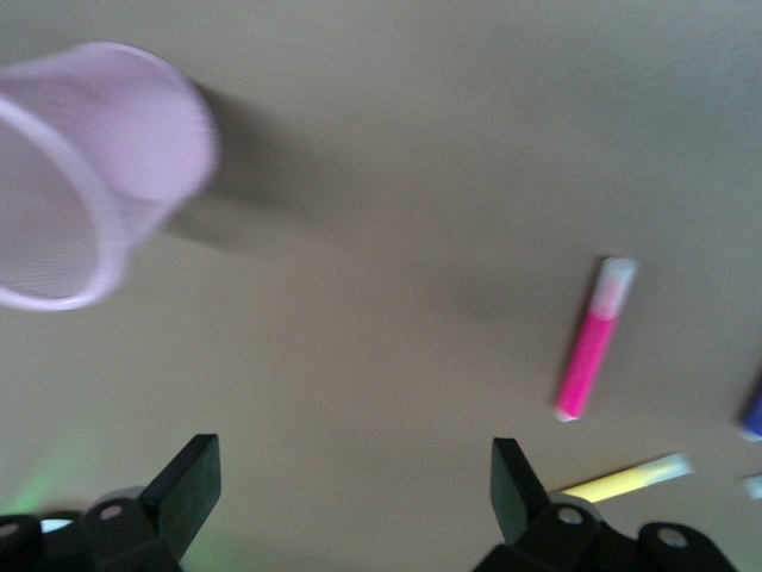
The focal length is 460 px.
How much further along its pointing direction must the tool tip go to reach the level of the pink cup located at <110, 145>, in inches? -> 3.2
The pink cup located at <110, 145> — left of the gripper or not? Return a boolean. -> true
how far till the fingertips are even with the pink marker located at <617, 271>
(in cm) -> 10.1
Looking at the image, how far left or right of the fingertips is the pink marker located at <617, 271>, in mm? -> right: 141
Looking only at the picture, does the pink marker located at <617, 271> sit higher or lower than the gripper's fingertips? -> higher
